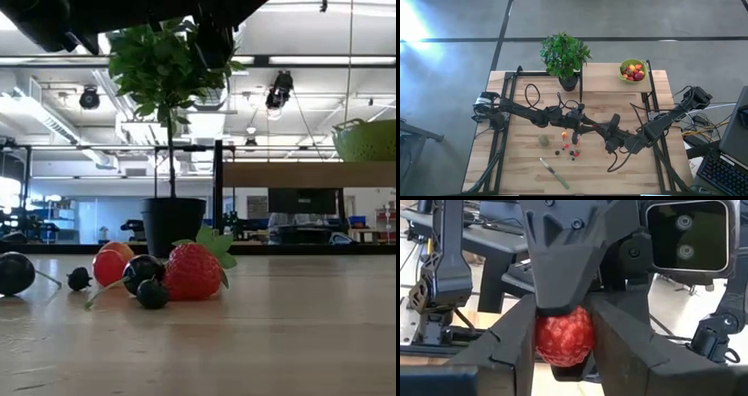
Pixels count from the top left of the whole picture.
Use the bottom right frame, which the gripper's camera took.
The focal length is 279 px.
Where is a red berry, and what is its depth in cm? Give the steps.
Location: (563, 336)
Opposite edges: (558, 316), (573, 365)
Apparent size = sqrt((573 - 558)^2 + (365 - 316)^2) = 51 px
Real size ≈ 1.8 cm
Depth = focal length * real size / apparent size = 279 * 1.8 / 51 = 9.8 cm
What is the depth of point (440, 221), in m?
0.43
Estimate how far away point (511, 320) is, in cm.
8.3
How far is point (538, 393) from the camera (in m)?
0.45
